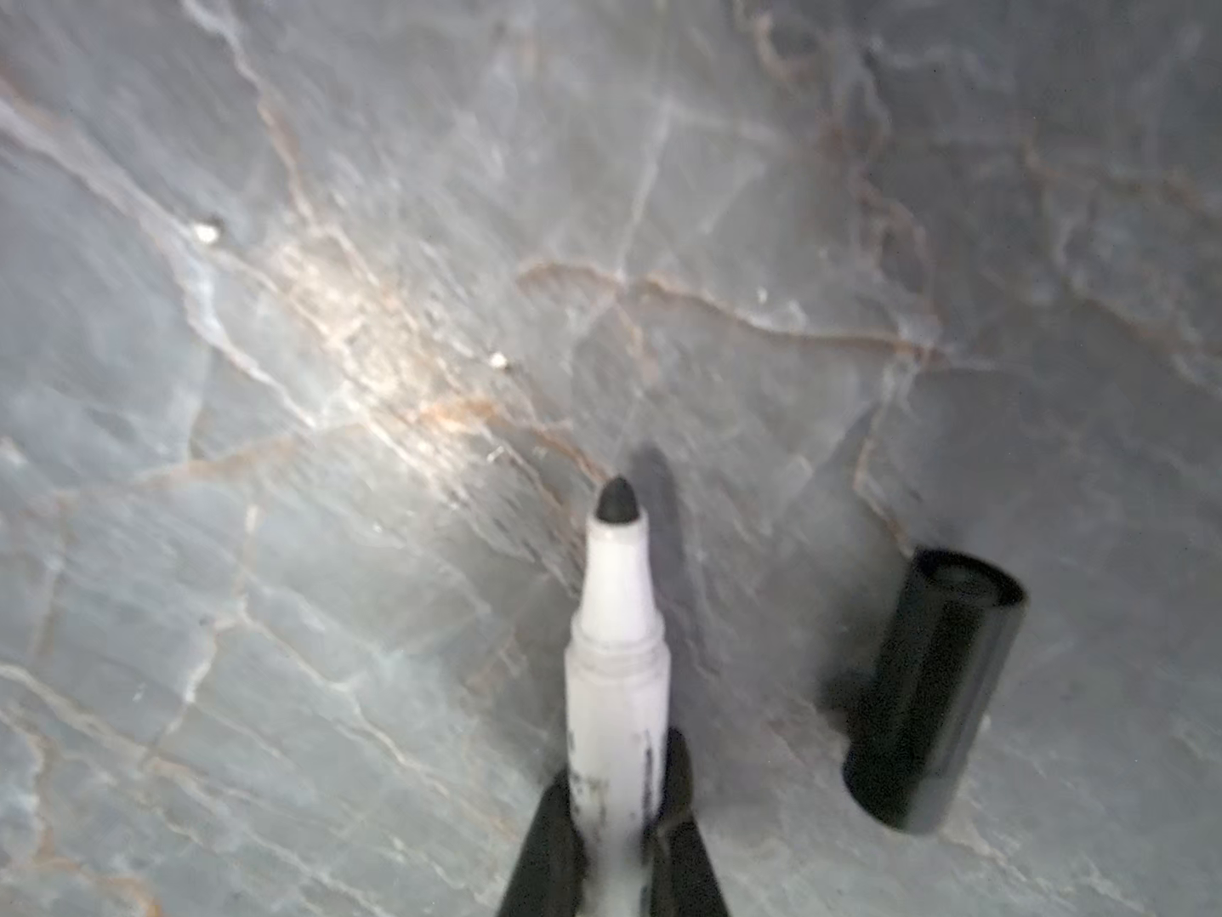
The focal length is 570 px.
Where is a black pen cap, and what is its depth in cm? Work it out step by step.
Location: (963, 604)
Edges: (878, 819), (978, 559)
Size in the image = sqrt((978 - 878)**2 + (819 - 559)**2) = 279 px
Real size ~ 3.5 cm
Distance = focal length * real size / size in the image = 570 * 3.5 / 279 = 7.2 cm
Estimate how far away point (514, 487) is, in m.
0.07
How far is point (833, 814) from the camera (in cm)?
9.5
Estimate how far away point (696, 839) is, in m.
0.08
